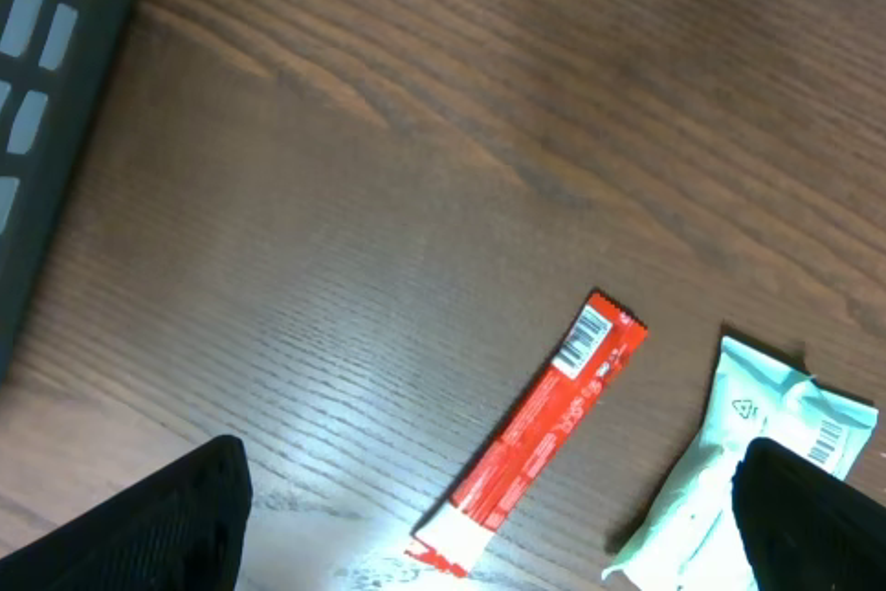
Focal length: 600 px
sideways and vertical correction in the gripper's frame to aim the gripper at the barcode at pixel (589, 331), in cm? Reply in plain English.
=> Shift 4.9 centimeters to the right and 8.2 centimeters down.
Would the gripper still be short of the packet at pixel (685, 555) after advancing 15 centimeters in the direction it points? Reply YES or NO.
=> NO
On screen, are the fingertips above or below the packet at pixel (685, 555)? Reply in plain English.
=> In the photo, the fingertips are above the packet at pixel (685, 555).
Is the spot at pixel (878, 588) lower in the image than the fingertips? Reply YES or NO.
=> YES.
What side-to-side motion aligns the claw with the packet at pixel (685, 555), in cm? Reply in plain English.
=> 9.1 centimeters to the right, roughly.
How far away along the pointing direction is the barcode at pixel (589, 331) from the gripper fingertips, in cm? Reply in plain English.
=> The barcode at pixel (589, 331) is 16.9 centimeters ahead.
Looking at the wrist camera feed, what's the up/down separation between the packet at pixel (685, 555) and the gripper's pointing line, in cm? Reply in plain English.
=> Should be 16.7 centimeters down.
